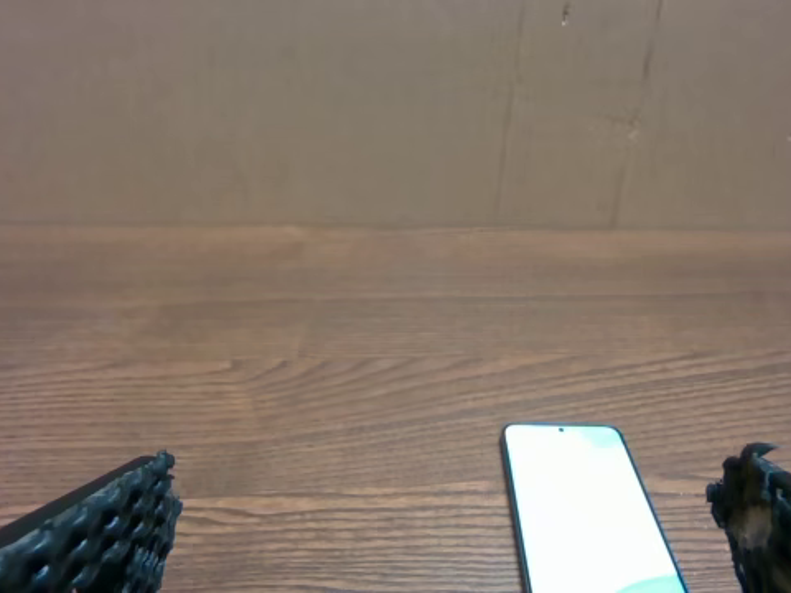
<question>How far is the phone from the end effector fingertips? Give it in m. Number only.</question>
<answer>0.215</answer>
